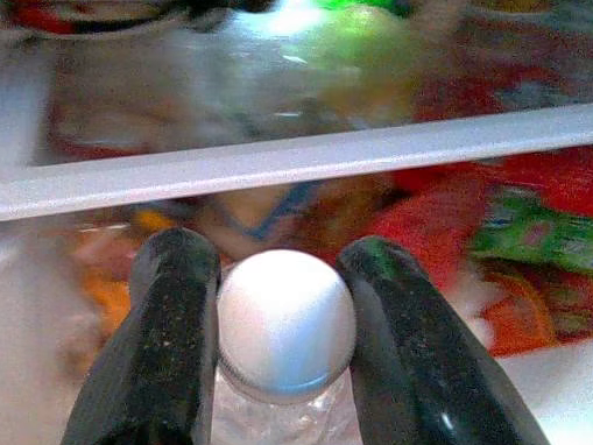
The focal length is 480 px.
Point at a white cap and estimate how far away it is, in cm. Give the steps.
Pixel: (287, 322)
Opposite edges: (286, 251), (286, 403)
Size in the image = 403 − 251 = 152 px
True size ≈ 2.8 cm
Depth = focal length × true size ÷ size in the image = 480 × 2.8 ÷ 152 = 8.8 cm
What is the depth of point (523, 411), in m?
0.06
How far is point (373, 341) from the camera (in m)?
0.08
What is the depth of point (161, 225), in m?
0.44
